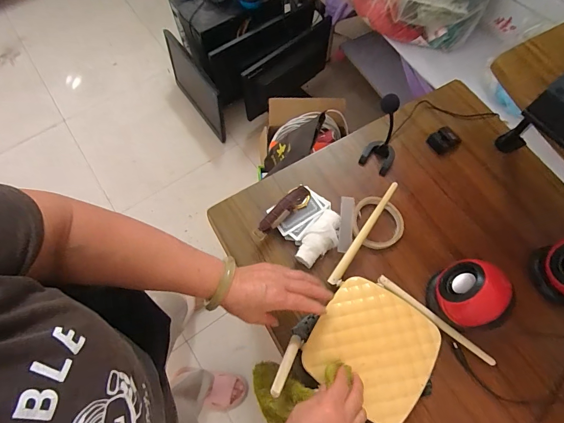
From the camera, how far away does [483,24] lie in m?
0.930

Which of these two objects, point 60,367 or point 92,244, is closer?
point 60,367

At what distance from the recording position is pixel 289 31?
134.0 centimetres

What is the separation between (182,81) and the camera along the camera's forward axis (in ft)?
4.993

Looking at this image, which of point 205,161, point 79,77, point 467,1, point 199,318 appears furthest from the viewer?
point 79,77

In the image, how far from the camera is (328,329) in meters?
0.501

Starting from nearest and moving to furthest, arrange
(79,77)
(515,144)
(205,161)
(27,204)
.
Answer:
(27,204), (515,144), (205,161), (79,77)

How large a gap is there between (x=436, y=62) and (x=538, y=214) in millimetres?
600

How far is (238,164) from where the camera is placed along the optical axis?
1.520 meters

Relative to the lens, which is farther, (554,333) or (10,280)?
(554,333)

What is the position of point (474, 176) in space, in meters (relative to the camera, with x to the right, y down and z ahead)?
(0.367, -0.068, 0.647)

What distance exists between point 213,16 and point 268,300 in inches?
48.41

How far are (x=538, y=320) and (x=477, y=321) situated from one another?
0.522 feet

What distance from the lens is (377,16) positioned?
96.4 cm

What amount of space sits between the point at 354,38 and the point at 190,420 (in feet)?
5.339

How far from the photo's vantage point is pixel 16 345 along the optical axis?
203mm

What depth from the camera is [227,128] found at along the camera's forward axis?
5.357ft

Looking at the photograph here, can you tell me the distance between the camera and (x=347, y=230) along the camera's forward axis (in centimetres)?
58.2

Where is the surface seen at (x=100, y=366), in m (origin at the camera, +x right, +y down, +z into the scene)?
(-0.133, 0.114, 0.249)

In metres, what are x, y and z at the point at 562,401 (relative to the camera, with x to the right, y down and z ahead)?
(0.412, 0.280, 0.499)

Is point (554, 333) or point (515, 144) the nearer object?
point (554, 333)

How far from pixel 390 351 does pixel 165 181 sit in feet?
4.137

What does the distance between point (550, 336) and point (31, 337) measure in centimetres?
66.8
